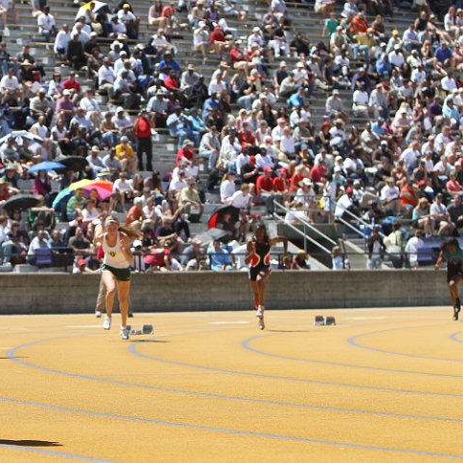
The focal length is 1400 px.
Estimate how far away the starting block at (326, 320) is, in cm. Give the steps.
Endpoints: (313, 320), (335, 320)
Real size: about 40.5 cm
Size in the image = 335 - 313 = 22 px
Depth = focal length * real size / size in the image = 1400 * 40.5 / 22 = 2577.3 cm
